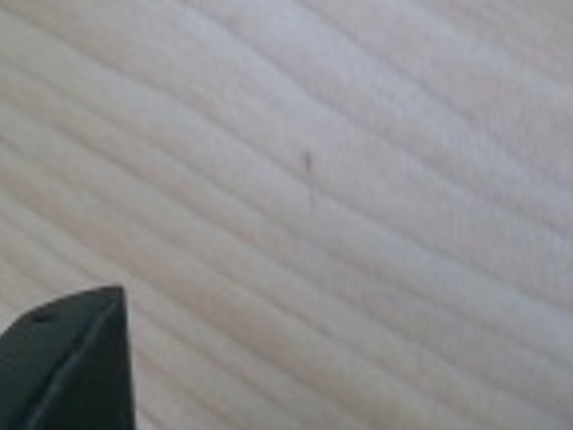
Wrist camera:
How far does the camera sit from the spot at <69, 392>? 7.8 centimetres.
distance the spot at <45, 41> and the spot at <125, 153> 3.0 centimetres.
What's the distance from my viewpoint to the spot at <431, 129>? 14.5 centimetres.
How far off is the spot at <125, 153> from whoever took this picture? 15.3 centimetres.
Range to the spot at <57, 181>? 15.3 centimetres.
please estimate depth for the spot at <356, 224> 14.0 centimetres.
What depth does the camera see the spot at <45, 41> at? 16.6 centimetres.
